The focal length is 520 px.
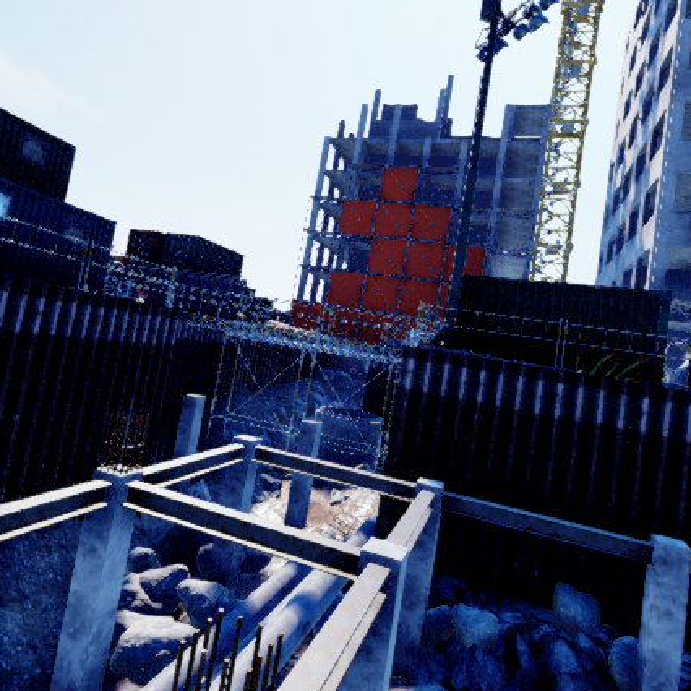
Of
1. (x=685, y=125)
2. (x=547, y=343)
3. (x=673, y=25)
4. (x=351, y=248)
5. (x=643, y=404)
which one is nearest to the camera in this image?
(x=643, y=404)

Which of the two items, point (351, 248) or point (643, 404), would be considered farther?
point (351, 248)

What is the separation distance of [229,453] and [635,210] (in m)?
32.7

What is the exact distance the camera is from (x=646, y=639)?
37.2 ft

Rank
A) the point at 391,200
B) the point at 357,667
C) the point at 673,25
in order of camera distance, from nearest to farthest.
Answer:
the point at 357,667 < the point at 673,25 < the point at 391,200

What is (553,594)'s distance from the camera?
45.7 ft

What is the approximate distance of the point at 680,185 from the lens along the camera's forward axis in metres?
30.4

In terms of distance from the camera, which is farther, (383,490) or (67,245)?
(67,245)

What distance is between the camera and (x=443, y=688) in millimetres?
11703

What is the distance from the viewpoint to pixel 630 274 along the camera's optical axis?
3530 cm

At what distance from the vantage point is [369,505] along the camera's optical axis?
19.9 m

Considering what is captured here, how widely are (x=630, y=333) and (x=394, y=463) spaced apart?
7.52 metres

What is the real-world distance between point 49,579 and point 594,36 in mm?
50670

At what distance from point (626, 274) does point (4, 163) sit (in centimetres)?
3537

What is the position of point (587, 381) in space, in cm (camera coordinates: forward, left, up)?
(1405, -639, -89)

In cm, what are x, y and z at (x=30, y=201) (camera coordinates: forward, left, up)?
(1416, 896, 411)

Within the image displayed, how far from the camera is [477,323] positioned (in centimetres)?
1652

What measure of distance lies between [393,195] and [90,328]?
4528cm

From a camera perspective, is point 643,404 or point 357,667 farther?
point 643,404

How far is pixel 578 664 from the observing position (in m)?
12.3

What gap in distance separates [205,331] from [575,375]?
60.5 ft

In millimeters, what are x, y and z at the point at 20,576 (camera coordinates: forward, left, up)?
(12267, 7492, -5250)

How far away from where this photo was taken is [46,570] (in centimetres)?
1290
